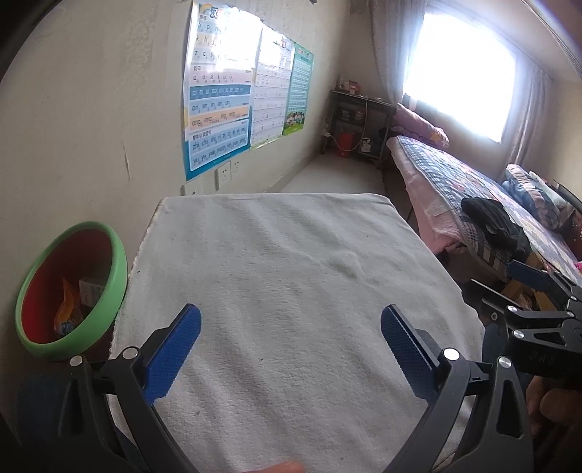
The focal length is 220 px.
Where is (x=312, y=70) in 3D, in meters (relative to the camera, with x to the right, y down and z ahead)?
(0.147, -1.214, 1.198)

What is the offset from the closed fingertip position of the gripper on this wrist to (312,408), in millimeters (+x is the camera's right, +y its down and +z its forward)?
(21, 124, 45)

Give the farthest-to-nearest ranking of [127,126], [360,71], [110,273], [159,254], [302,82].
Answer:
[360,71]
[302,82]
[127,126]
[159,254]
[110,273]

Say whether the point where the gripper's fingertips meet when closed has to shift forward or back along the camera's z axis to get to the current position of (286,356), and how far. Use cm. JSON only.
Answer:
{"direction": "forward", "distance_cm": 8.7}

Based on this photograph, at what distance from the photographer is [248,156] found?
3.039ft

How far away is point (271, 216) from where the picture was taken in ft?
1.36

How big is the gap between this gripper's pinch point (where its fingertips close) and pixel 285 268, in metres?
0.19

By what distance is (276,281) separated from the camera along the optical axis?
29.7cm

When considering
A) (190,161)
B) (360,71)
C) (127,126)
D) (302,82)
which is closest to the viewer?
(127,126)

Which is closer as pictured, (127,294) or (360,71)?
(127,294)

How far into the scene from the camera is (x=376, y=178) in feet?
6.38

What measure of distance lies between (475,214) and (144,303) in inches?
28.29

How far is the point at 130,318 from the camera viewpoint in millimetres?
208

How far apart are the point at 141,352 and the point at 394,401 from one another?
0.798ft

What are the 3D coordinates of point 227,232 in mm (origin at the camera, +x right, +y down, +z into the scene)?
(-105, -21, 361)

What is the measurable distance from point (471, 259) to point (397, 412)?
483 millimetres

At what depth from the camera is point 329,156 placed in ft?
7.25

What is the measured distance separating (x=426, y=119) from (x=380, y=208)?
229.1cm

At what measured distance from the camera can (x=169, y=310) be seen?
233 mm

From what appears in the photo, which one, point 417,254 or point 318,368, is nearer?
point 318,368

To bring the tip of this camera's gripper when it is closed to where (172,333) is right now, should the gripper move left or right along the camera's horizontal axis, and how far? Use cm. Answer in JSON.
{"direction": "left", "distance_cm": 5.0}

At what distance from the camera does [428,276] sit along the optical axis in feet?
1.12

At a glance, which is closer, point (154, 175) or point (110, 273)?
point (110, 273)

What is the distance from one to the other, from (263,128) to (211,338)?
972 millimetres

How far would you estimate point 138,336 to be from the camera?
0.20 metres

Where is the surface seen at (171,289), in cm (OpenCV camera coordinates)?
(-15.6, 5.8, 25.7)

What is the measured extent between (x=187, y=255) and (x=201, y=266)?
1.33 inches
